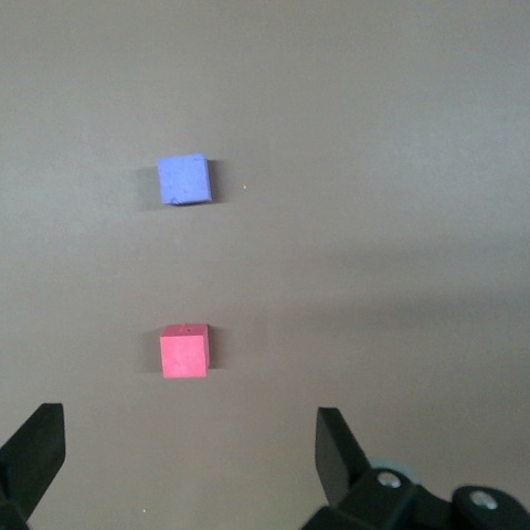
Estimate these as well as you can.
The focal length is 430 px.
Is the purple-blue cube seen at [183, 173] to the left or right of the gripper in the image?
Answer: Left.
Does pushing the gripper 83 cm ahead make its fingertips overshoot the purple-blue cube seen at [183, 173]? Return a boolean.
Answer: True
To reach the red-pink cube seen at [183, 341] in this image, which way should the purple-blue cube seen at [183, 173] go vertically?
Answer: Down.
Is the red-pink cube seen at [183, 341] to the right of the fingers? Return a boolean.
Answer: False
